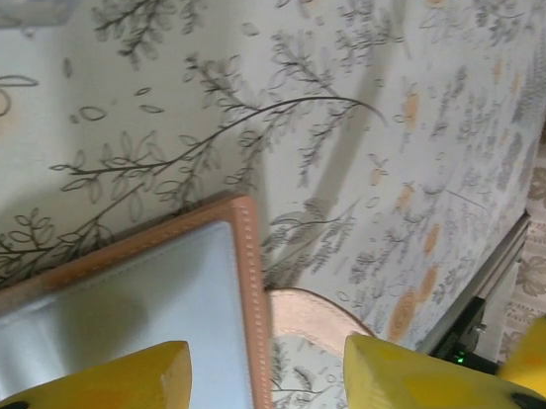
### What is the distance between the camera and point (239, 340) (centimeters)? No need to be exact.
12 cm

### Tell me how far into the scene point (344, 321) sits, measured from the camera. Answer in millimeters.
126 mm

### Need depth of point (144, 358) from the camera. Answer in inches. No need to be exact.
3 in

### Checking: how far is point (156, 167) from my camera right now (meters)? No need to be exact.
0.10 m

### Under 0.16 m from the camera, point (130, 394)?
Yes

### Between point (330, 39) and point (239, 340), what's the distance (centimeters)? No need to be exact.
11 cm

